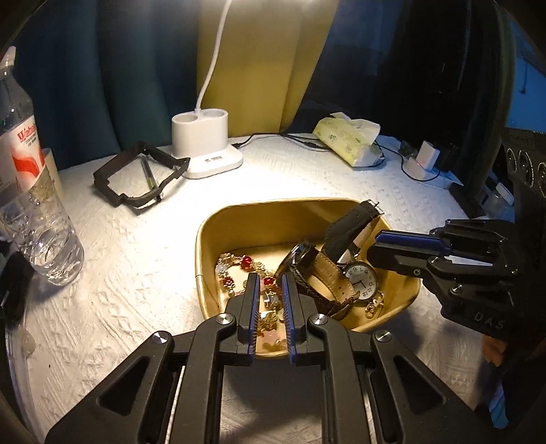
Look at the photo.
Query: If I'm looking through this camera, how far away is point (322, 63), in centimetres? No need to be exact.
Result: 36 centimetres.
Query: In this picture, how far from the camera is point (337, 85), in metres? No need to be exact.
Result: 0.42 metres.
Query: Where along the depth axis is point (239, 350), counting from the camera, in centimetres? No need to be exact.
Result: 7 centimetres.
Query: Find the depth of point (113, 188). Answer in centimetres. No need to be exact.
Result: 24 centimetres.
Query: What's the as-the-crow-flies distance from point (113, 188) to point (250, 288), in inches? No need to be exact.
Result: 11 inches.
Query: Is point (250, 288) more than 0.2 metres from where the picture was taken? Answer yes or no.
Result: No.
